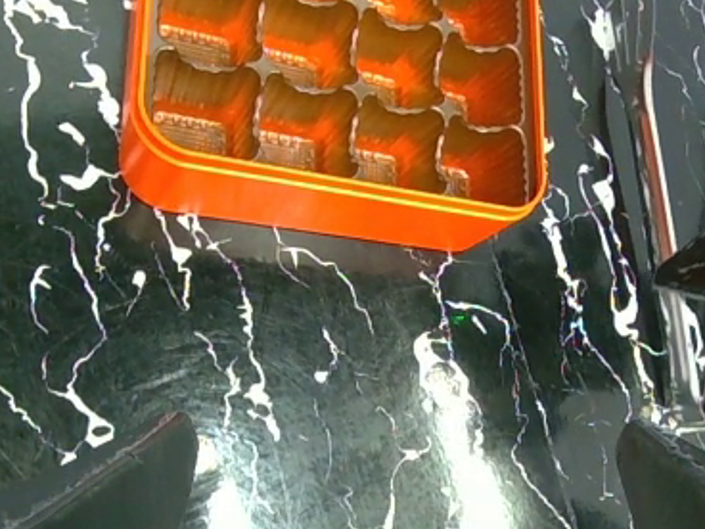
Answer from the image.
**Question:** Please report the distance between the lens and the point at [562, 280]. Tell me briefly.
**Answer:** 41.0 cm, roughly.

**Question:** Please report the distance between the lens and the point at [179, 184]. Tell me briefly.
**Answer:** 31.3 cm, roughly.

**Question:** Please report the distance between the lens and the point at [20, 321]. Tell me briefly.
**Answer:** 30.6 cm, roughly.

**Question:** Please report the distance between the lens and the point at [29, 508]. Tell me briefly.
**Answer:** 9.2 cm, roughly.

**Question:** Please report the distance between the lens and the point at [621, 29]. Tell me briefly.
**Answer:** 47.8 cm, roughly.

